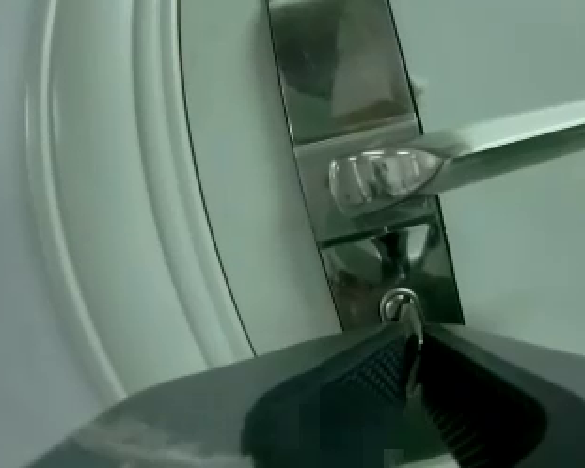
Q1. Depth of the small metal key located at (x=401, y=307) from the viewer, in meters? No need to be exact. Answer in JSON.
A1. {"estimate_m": 0.14}

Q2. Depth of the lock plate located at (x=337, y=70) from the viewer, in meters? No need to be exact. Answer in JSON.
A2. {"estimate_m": 0.12}

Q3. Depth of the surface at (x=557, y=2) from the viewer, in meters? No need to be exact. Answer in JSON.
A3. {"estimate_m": 0.08}

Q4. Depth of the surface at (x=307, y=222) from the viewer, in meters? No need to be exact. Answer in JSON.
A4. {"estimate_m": 0.15}

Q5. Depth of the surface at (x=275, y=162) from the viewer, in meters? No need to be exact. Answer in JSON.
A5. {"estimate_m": 0.15}

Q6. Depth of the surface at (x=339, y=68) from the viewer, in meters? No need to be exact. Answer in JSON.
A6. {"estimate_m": 0.12}

